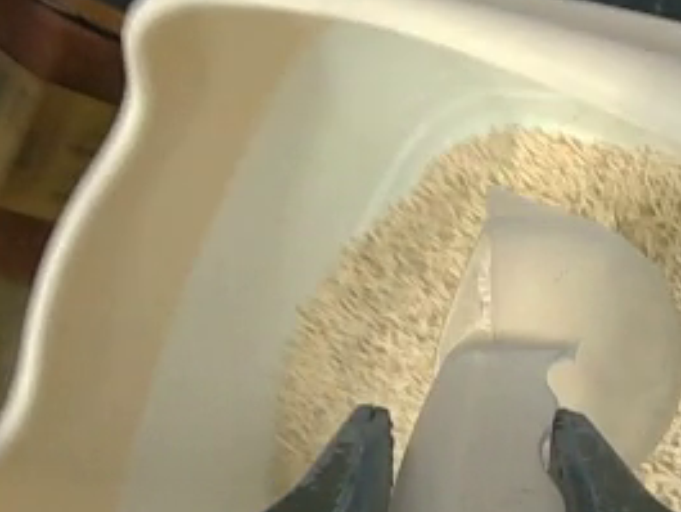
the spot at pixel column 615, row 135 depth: 367 millimetres
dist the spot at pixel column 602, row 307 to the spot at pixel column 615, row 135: 202 millimetres
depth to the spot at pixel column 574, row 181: 377 millimetres
